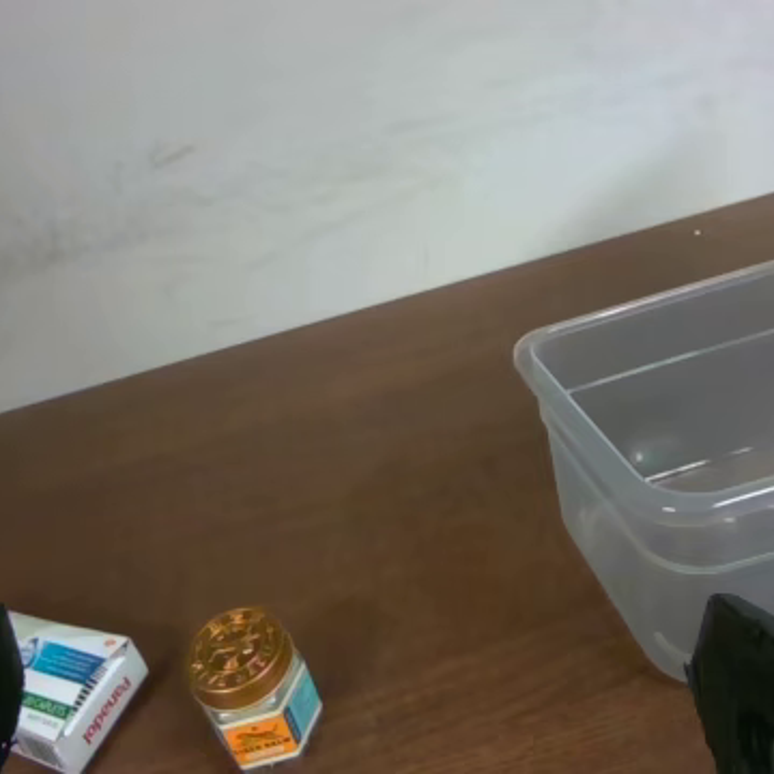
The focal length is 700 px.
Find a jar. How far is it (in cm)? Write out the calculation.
Position in the image: (254, 689)
Endpoints: (207, 714), (302, 660)
Apparent size = sqrt((302 - 207)^2 + (714 - 660)^2) = 109 px
Physical size ≈ 3.9 cm
Depth = focal length * physical size / apparent size = 700 * 3.9 / 109 = 25.0 cm
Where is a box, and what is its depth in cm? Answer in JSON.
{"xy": [82, 663], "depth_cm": 30.2}
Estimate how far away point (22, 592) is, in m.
0.403
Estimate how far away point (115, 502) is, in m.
0.461
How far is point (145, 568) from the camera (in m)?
0.397
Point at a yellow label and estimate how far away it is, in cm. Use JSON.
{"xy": [259, 740], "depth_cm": 26.2}
